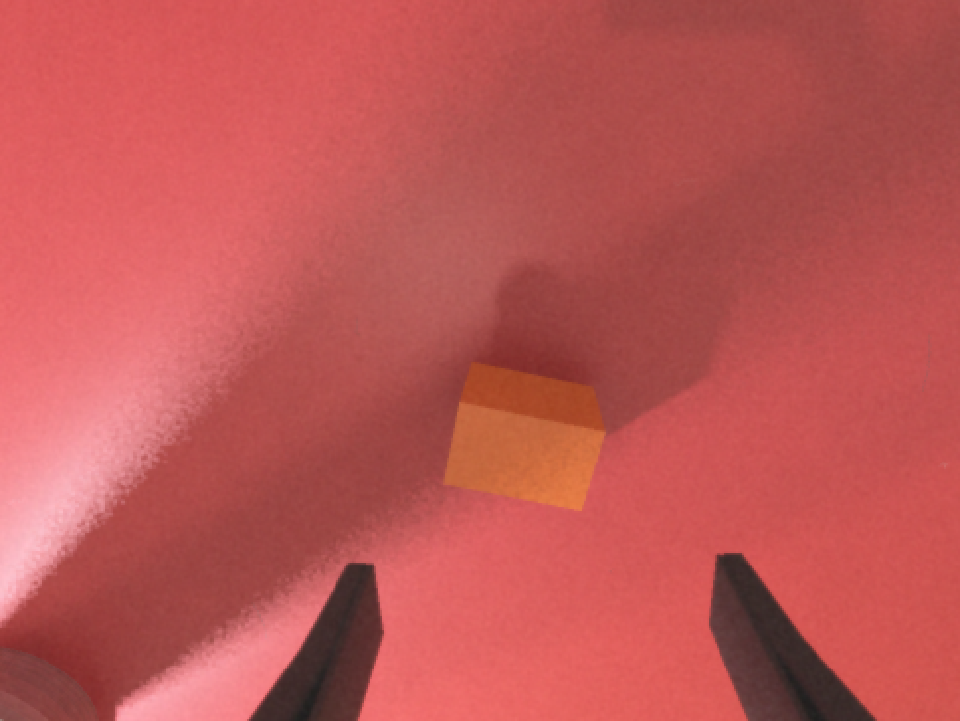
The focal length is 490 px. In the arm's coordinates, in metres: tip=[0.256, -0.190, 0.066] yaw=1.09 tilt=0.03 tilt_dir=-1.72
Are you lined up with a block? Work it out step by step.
Block: pixel (525, 436)
Spot straight below the gripper: (540, 422)
Error right in the picture ~ -0.005 m
Error up in the picture ~ -0.006 m
Picture right, in the arm's axes = (cos(yaw), sin(yaw)) = (cos(1.09), sin(1.09)) = (0.462, 0.887)
Picture up, in the arm's axes = (-sin(yaw), cos(yaw)) = (-0.887, 0.462)
Move = error right * picture right + error up * picture up = -0.005 * (0.462, 0.887) + (-0.006) * (-0.887, 0.462) = (0.003, -0.007) m
New position = tip + move = (0.256, -0.190) + (0.003, -0.007) = (0.259, -0.197) m
Distance to move = sqrt(0.003**2 + (-0.007)**2) = 0.008 m
Lined up (within 0.02 m)? 0.008 < 0.02, so yes
